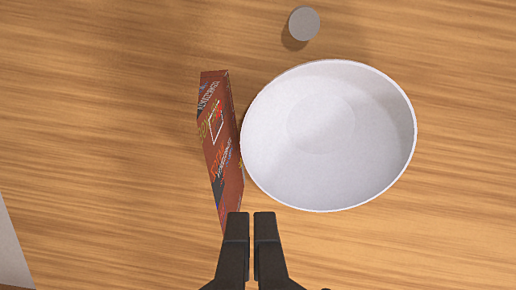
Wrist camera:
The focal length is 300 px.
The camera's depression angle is 60 deg.
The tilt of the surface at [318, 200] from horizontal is 68 deg.
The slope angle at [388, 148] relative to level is 48 deg.
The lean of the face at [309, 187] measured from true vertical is 43 deg.
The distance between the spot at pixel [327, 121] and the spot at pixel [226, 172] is 4 inches.
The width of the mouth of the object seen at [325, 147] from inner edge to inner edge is 6 inches.
